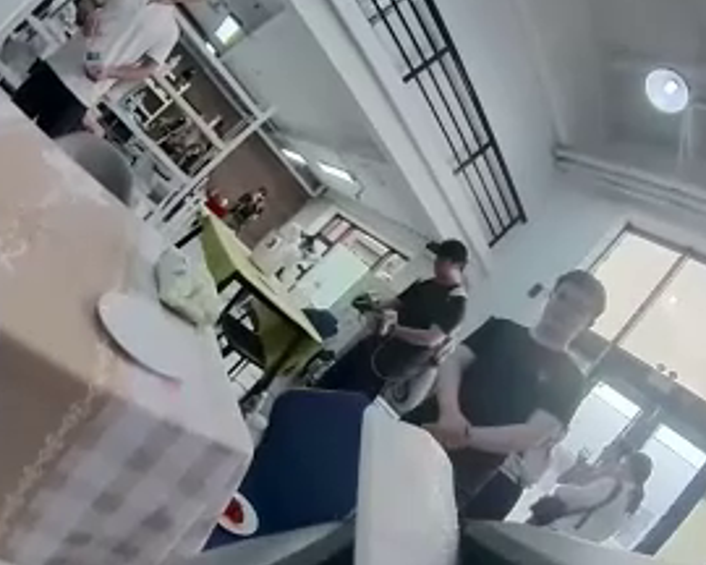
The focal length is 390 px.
how far away is point [529, 132] from the camera in this shot
Tell me briefly.

Point [529, 132] appears at a camera distance of 4.75 m.

What's the spatial distance between point [485, 377] and point [547, 317]? Use a full sentence.

The direct distance between point [485, 377] and point [547, 317] works out to 0.33 m.

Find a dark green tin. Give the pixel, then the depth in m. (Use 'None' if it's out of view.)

None

What is the distance between the camera and the plate at [139, 333]? Use a full sentence. (Use 'None' if it's out of view.)

From the lens, the plate at [139, 333] is about 0.49 m away.

